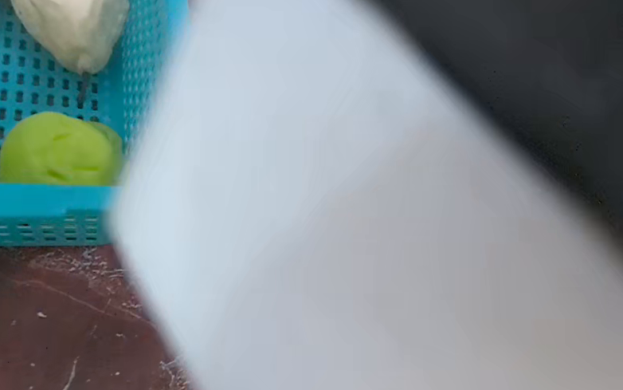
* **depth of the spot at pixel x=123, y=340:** 13.9 inches
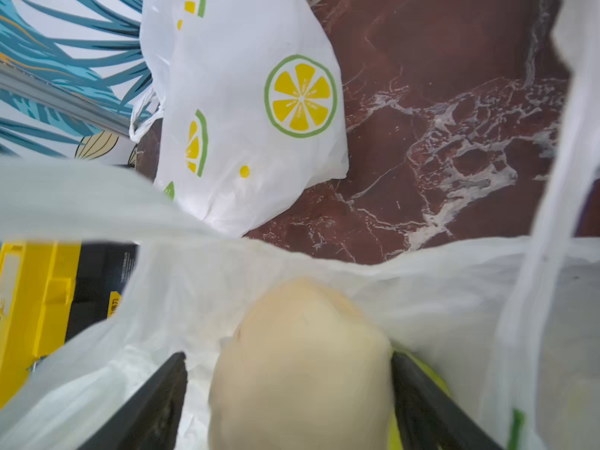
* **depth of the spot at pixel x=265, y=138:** 9.4 inches
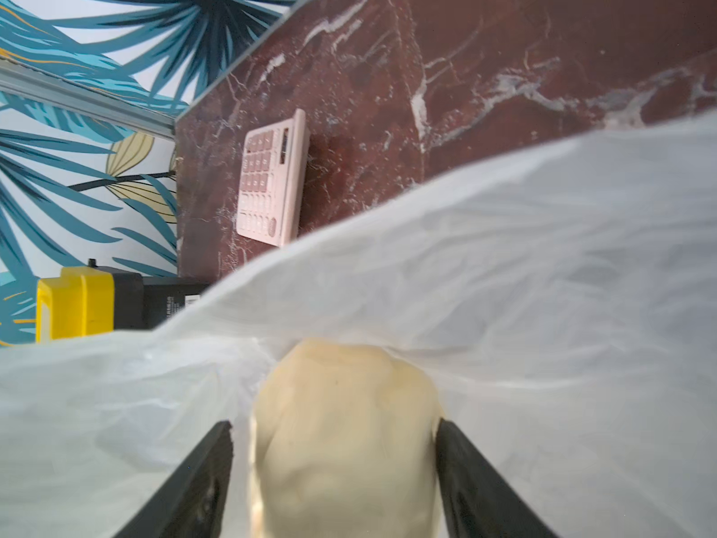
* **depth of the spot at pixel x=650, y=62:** 6.6 inches
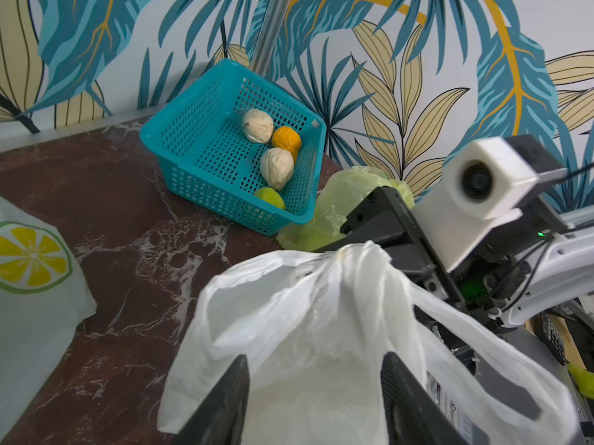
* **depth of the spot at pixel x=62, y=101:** 16.4 inches
